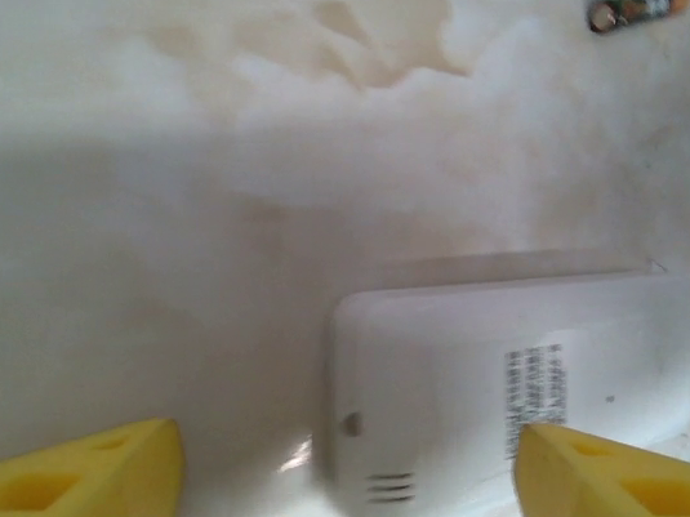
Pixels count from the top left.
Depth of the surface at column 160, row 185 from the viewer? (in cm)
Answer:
9.4
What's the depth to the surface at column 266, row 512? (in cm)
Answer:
10.6
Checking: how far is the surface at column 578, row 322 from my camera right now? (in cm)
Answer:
12.9
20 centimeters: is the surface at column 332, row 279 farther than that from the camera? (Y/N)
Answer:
N
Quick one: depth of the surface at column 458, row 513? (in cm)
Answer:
11.0
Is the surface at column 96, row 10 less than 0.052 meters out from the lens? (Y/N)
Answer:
N
